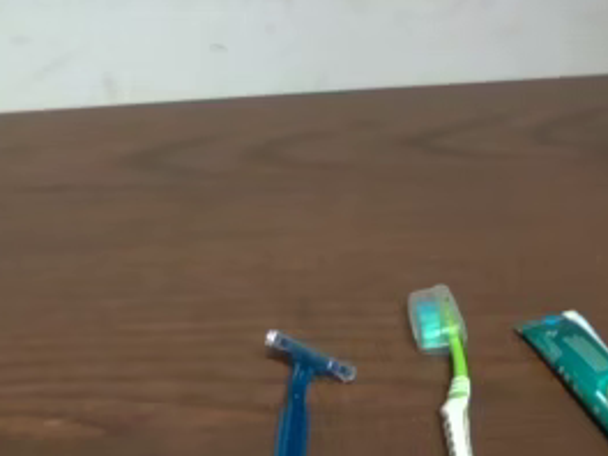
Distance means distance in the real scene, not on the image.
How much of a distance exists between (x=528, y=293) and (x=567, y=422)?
9.1 cm

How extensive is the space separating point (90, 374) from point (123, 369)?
0.01 m

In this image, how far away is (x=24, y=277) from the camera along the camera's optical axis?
41.3 cm

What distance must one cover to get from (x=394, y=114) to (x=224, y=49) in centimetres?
14.3

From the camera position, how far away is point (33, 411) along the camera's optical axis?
0.33 meters

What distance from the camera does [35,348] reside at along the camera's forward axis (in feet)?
1.19

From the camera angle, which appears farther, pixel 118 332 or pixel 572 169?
pixel 572 169

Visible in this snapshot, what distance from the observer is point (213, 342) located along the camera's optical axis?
0.37 metres

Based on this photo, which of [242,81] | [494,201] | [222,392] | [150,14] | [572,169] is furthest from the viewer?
[242,81]

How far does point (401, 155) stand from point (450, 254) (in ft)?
0.39

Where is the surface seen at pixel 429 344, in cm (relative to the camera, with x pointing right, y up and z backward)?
(5.9, -5.5, -35.8)

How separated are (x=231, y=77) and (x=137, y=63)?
2.97 inches

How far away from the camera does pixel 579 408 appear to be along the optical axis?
13.10 inches

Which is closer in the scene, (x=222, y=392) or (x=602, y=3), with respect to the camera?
(x=222, y=392)

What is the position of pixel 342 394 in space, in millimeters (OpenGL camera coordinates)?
(17, -75, -340)

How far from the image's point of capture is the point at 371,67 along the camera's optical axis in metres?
0.61

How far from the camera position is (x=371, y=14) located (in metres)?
0.59

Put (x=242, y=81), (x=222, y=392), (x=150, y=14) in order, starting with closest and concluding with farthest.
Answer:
(x=222, y=392) < (x=150, y=14) < (x=242, y=81)

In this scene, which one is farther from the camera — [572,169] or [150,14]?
[150,14]

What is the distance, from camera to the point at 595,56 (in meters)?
0.64

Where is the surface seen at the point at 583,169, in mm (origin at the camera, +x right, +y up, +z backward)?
(188, 40, -514)

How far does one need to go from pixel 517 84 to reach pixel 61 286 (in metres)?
0.42

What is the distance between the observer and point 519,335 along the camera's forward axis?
37.4 cm
